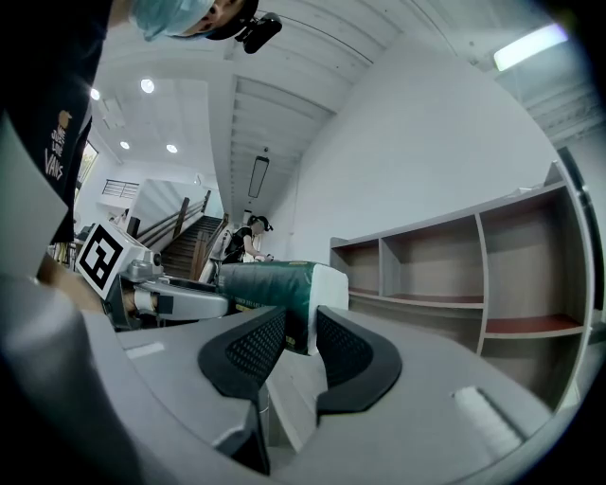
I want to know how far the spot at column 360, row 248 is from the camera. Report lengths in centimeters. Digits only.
70.5
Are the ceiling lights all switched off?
No, several are lit.
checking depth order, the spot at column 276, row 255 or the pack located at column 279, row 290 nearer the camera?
pack located at column 279, row 290
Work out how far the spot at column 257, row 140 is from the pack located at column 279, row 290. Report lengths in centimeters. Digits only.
235.4
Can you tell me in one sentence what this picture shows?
A fisheye view from a gripper shows its two black-padded jaws at a green and white package, with an open shelving unit on the right and people and a staircase in a bright white room beyond.
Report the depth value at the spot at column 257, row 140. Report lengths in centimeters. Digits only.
182.1
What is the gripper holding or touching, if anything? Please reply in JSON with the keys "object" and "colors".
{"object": "soft-looking package", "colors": ["green", "white"]}
